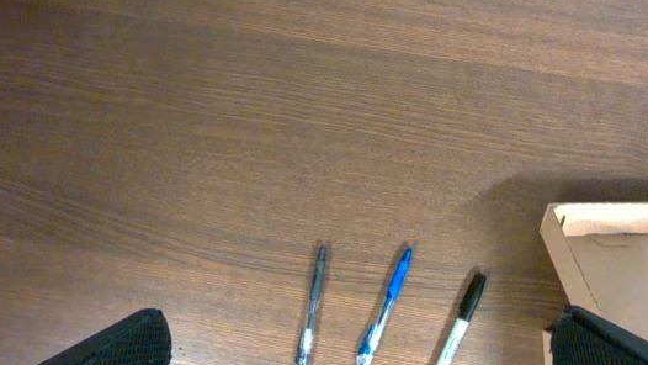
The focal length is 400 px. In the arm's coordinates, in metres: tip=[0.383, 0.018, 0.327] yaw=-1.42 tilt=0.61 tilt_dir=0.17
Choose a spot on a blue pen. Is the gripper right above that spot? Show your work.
Blue pen: pixel (368, 347)
Going straight down, the gripper lands at: (367, 267)
Error right in the image: about 0.001 m
Error up in the image: about -0.081 m
Image right, in the arm's axes = (cos(yaw), sin(yaw)) = (cos(-1.42), sin(-1.42)) = (0.150, -0.989)
Image up, in the arm's axes = (-sin(yaw), cos(yaw)) = (0.989, 0.150)
Move = error right * image right + error up * image up = 0.001 * (0.150, -0.989) + (-0.081) * (0.989, 0.150) = (-0.080, -0.013) m
Target = tip + move = (0.383, 0.018) + (-0.080, -0.013) = (0.303, 0.005) m
Length of the move = sqrt((-0.080)^2 + (-0.013)^2) = 0.081 m
Lined up (within 0.02 m)? 0.081 >= 0.02, so no
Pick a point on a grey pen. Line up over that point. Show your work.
Grey pen: pixel (306, 340)
Going straight down, the gripper lands at: (367, 267)
Error right in the image: about -0.064 m
Error up in the image: about -0.076 m
Image right, in the arm's axes = (cos(yaw), sin(yaw)) = (cos(-1.42), sin(-1.42)) = (0.150, -0.989)
Image up, in the arm's axes = (-sin(yaw), cos(yaw)) = (0.989, 0.150)
Move = error right * image right + error up * image up = -0.064 * (0.150, -0.989) + (-0.076) * (0.989, 0.150) = (-0.085, 0.052) m
Target = tip + move = (0.383, 0.018) + (-0.085, 0.052) = (0.298, 0.070) m
Length of the move = sqrt((-0.085)^2 + 0.052^2) = 0.100 m
Lined up before the move (within 0.02 m)? 0.100 >= 0.02, so no
